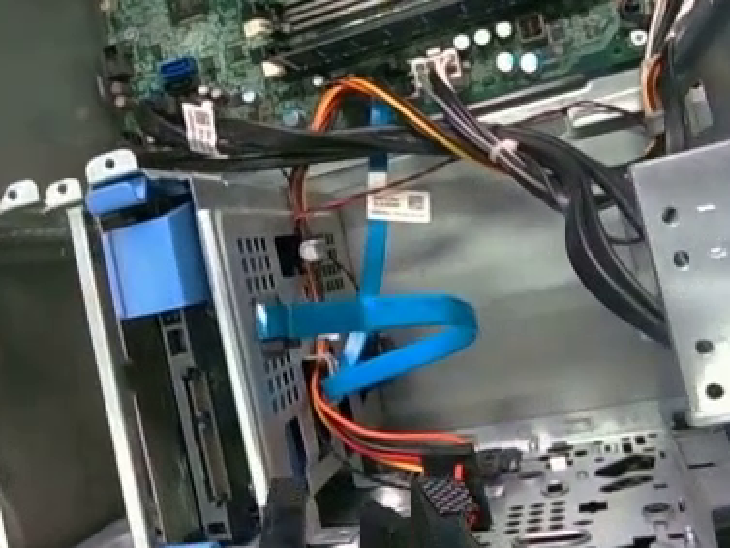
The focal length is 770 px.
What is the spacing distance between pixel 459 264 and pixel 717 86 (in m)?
0.15

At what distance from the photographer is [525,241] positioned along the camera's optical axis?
347mm

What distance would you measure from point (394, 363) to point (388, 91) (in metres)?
0.11

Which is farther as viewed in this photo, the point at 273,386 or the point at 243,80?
the point at 243,80

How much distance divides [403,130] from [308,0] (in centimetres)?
9.4

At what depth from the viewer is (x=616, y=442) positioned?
0.33 meters

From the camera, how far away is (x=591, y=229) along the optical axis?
233 mm

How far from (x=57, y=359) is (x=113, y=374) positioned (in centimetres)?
8.4

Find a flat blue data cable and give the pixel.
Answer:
(366, 322)

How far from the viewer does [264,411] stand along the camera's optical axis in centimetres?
23.5

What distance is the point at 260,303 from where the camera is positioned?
25.2 centimetres

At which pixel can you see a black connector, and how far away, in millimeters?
(444,488), 169 millimeters

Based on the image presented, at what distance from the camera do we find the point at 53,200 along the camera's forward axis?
224 millimetres

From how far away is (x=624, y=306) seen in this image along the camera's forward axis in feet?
0.71

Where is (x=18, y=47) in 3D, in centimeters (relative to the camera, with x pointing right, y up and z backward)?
(-14.1, 9.2, -29.7)

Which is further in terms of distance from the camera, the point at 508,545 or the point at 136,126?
the point at 136,126

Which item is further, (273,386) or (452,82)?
(452,82)

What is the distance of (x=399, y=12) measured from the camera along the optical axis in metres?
0.33

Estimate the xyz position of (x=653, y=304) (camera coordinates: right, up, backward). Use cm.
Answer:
(7.8, -0.8, -21.5)
